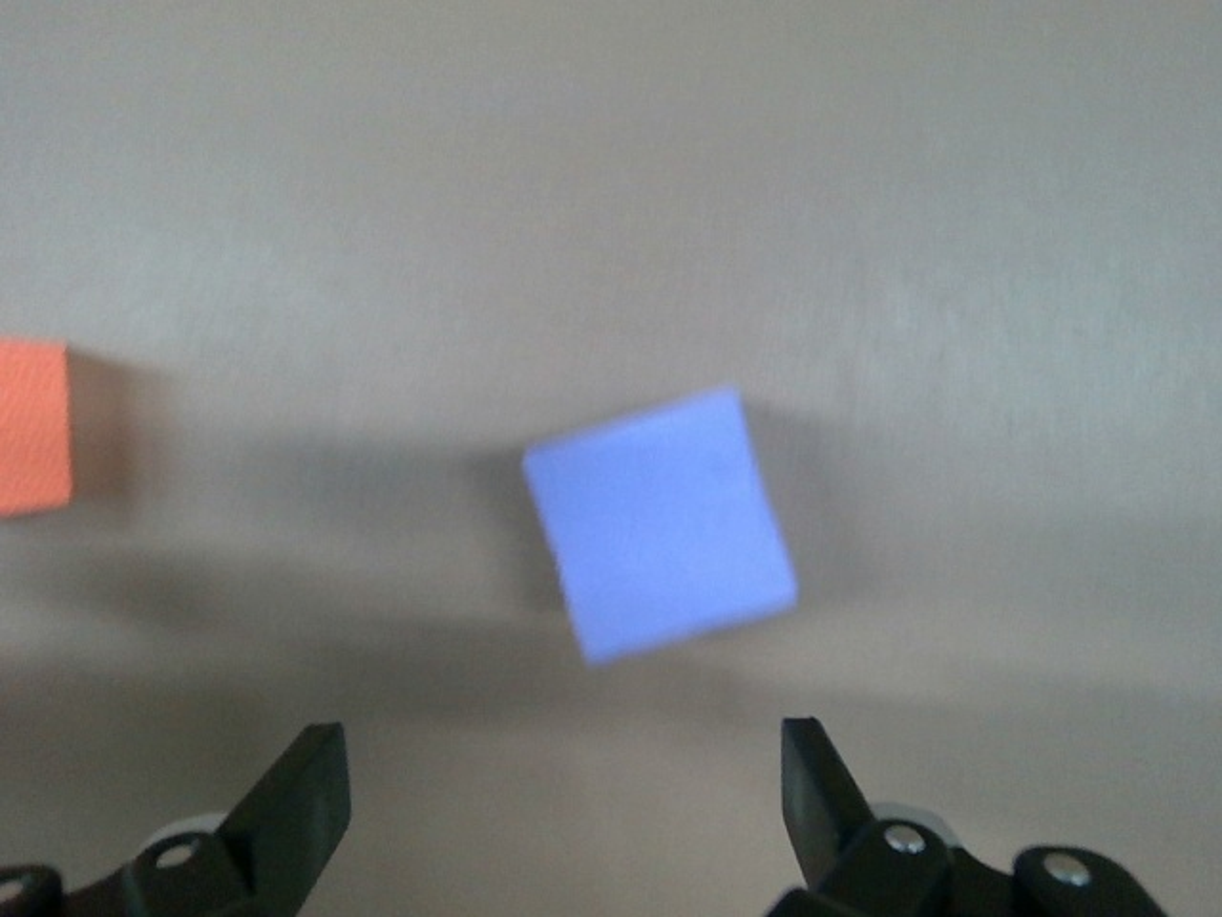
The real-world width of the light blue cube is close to 55 mm.
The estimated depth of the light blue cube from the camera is 185 mm.
